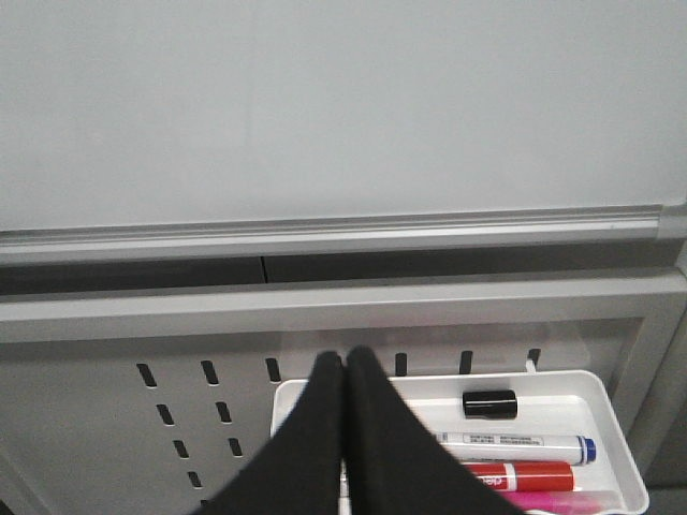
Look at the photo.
please estimate depth for the white tray at 616,429
Tell me briefly.
Roughly 291 mm from the viewpoint.
What is the maximum extent of the black cap at 492,403? Tell me briefly.
31 mm, roughly.
Tell me the distance between the red marker at 526,472 and the pink marker at 552,500. Tell me briefly.
Estimated: 17 mm.
Ignore everything else; how wide is the black cap at 492,403? Tell me briefly.
18 mm wide.
Is it the perforated panel at 108,418 or the pink marker at 552,500 that's closer to the camera? Tell me briefly.
The closer one is the pink marker.
Give me the depth of the red marker at 526,472. Tell me briefly.
The depth is 285 mm.
